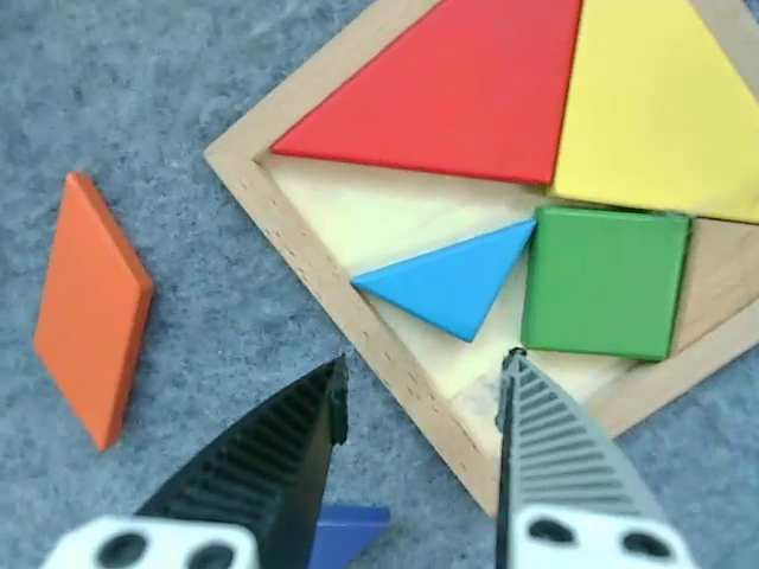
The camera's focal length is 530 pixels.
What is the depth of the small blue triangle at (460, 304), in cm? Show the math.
True size ≈ 2.4 cm
Opposite edges: (442, 248), (472, 339)
Size in pixels = √((472 - 442)² + (339 - 248)²) = 96 px
Depth = focal length · true size / size in pixels = 530 · 2.4 / 96 = 13.2 cm
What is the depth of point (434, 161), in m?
0.126
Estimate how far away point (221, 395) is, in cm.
15.0
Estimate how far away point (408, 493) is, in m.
0.151
